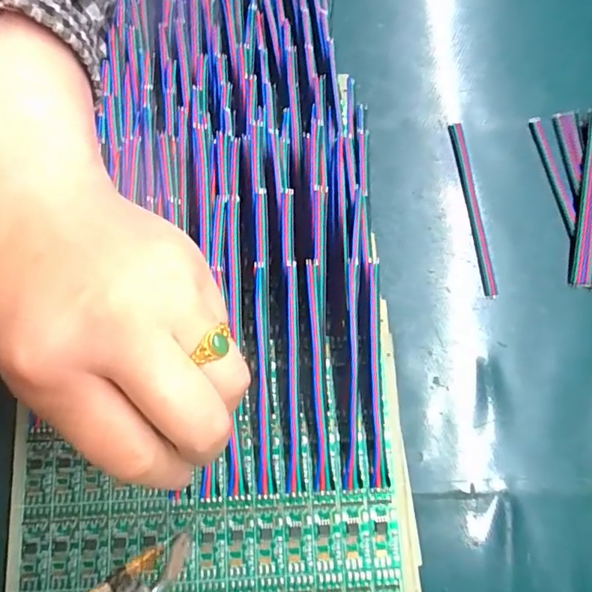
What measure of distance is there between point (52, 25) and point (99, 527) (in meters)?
0.206

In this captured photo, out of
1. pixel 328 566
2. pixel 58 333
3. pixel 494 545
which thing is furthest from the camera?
pixel 494 545

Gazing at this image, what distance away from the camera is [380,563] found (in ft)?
0.639

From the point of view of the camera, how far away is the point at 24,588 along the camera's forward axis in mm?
190

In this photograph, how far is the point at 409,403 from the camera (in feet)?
0.765

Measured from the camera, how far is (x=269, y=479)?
20.1 centimetres

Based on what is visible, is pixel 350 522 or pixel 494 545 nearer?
pixel 350 522

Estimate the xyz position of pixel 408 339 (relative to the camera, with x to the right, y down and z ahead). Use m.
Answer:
(0.058, 0.022, 0.239)

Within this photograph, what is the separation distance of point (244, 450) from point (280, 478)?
19 mm

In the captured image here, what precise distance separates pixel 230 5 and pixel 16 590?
0.287 meters

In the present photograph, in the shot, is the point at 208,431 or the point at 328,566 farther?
the point at 328,566

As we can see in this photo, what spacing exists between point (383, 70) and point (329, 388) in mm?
178

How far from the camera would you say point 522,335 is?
239mm

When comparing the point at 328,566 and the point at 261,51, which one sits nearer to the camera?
the point at 328,566

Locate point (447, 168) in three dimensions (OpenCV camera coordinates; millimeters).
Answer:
(82, -69, 253)

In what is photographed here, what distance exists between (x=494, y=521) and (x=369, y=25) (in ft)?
0.882

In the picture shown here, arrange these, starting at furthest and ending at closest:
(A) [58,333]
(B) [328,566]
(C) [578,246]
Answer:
(C) [578,246] → (B) [328,566] → (A) [58,333]

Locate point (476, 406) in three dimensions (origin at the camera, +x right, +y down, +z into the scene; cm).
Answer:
(8.9, 5.5, 23.3)

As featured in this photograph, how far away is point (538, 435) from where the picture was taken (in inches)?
9.05

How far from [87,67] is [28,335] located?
0.134 meters

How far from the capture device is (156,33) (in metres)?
0.240

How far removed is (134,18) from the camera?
24.2cm

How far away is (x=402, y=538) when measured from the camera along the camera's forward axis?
0.197m
